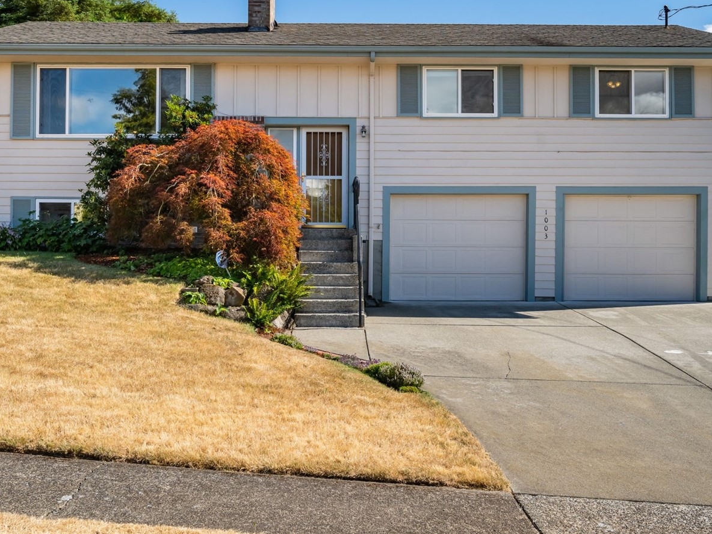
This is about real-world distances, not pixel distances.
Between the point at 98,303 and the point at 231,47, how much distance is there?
5969 millimetres

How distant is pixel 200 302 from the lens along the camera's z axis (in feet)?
29.3

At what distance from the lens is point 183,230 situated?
9396 mm

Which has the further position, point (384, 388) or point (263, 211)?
point (263, 211)

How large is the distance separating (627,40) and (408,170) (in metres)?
5.06

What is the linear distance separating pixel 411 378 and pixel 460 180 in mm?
6913

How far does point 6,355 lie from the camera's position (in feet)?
21.5

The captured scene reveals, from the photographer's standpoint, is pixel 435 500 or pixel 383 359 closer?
pixel 435 500

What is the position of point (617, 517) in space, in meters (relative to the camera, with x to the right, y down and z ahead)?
(1.56, 1.49, 3.98)

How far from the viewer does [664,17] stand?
24429 millimetres

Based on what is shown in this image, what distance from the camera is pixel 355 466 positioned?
4483 millimetres

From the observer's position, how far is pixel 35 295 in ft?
28.4

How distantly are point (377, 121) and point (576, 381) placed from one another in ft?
23.6

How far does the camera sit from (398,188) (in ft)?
41.9

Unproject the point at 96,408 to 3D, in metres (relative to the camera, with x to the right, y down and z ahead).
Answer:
(-2.10, 1.14, 5.33)

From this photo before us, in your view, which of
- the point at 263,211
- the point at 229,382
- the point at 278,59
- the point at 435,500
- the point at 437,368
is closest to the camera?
the point at 435,500

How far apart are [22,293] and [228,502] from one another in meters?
6.10

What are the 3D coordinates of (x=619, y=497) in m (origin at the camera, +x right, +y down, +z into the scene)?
(1.69, 1.48, 4.29)

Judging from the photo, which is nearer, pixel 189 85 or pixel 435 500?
pixel 435 500

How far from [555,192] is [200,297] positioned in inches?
290

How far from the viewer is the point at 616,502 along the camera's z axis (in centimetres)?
420

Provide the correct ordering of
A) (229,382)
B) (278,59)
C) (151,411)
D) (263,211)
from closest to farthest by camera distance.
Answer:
(151,411) < (229,382) < (263,211) < (278,59)

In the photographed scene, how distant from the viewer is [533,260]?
1286 cm
